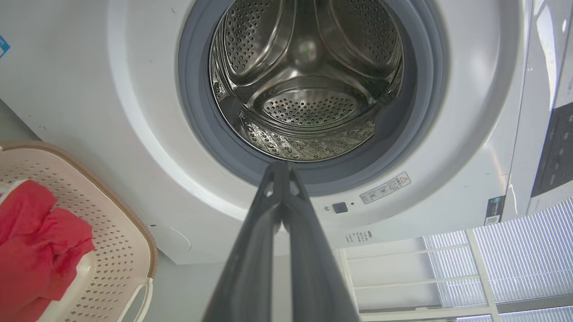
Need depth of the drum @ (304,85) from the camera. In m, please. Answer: Approximately 0.67m
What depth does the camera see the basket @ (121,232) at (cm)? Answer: Approximately 39cm
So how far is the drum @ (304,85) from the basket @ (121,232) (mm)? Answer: Approximately 574mm
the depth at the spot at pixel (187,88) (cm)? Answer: Approximately 31cm
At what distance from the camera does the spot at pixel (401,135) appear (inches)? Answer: Approximately 12in
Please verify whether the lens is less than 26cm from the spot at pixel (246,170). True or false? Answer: False
